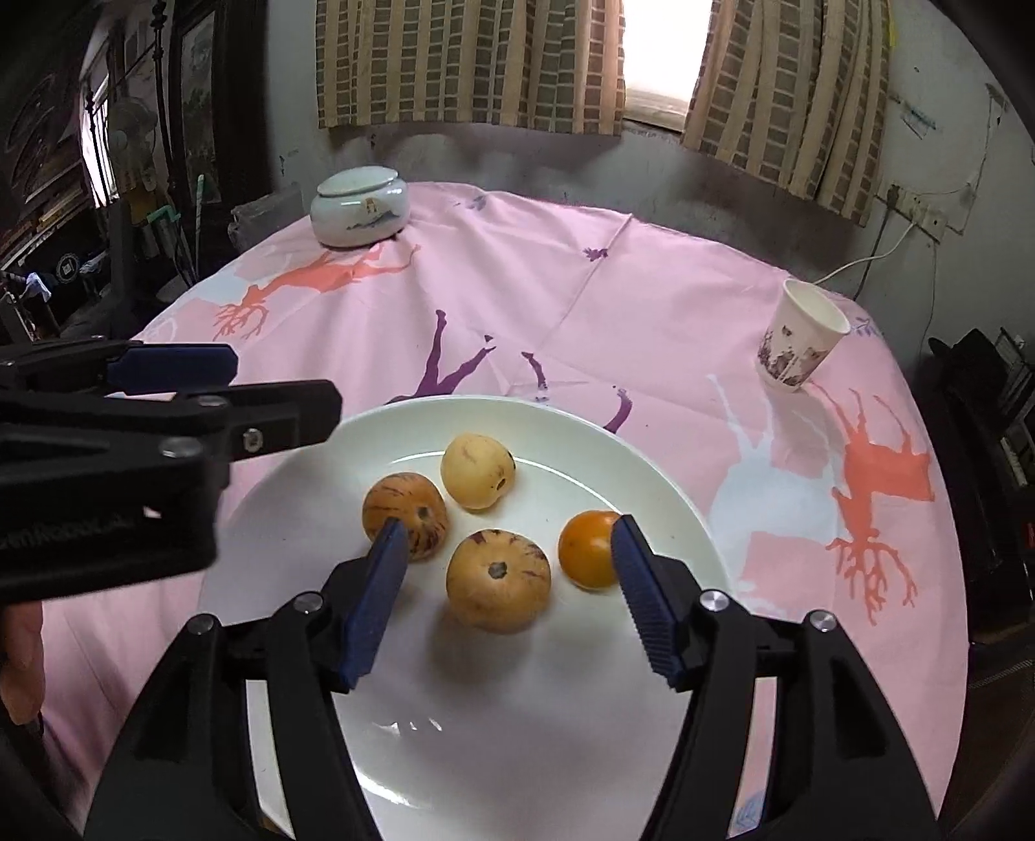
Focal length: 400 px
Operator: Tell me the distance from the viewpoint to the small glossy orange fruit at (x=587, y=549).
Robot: 16.8cm.
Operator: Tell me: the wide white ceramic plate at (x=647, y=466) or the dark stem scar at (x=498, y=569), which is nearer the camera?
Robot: The dark stem scar.
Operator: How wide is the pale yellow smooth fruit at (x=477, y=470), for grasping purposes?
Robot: 3.8cm.
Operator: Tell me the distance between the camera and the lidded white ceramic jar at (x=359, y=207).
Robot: 40.1cm.
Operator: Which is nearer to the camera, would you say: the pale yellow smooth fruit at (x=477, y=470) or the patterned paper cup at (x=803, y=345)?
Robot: The pale yellow smooth fruit.
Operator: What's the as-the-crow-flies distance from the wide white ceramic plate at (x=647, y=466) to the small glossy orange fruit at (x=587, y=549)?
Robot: 6.0cm.
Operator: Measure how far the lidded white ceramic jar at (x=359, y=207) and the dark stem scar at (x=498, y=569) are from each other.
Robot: 43.8cm.
